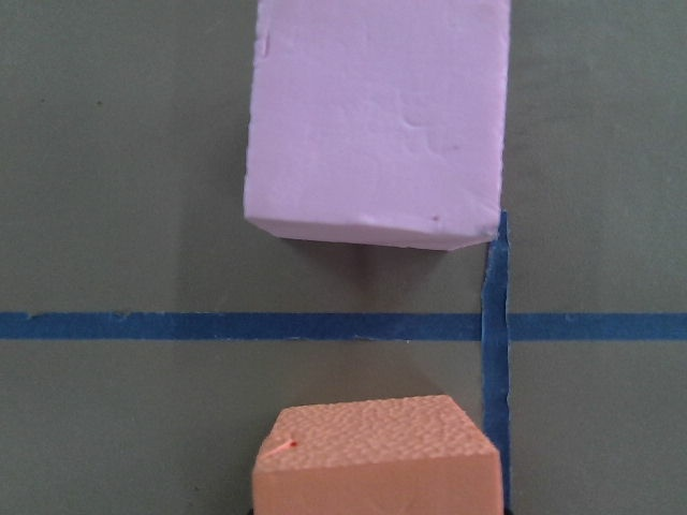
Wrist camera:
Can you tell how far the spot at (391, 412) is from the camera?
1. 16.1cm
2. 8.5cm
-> 1. 16.1cm
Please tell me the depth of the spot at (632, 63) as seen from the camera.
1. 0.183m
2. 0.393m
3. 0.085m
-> 1. 0.183m
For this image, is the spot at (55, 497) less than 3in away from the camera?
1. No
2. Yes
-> 1. No
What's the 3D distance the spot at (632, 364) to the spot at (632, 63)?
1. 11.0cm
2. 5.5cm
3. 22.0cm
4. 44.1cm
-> 1. 11.0cm
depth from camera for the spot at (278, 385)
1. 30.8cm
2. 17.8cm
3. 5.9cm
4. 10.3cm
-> 2. 17.8cm
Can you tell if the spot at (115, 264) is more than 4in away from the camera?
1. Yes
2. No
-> 1. Yes
